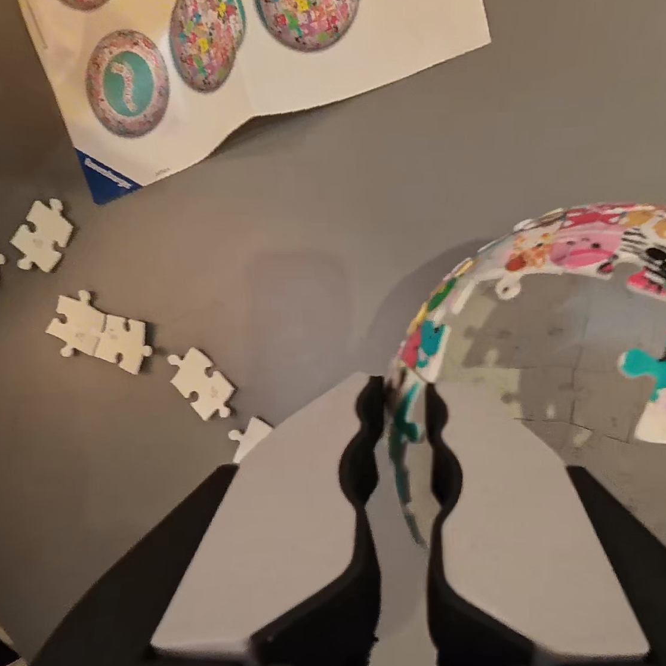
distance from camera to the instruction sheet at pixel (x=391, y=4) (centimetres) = 23
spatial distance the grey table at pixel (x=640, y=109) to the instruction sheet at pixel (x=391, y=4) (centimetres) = 11
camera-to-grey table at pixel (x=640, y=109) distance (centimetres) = 20
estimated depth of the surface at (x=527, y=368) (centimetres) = 10
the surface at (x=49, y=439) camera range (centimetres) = 30
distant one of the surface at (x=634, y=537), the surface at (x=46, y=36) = surface at (x=46, y=36)
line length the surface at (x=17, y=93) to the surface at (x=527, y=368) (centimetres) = 30
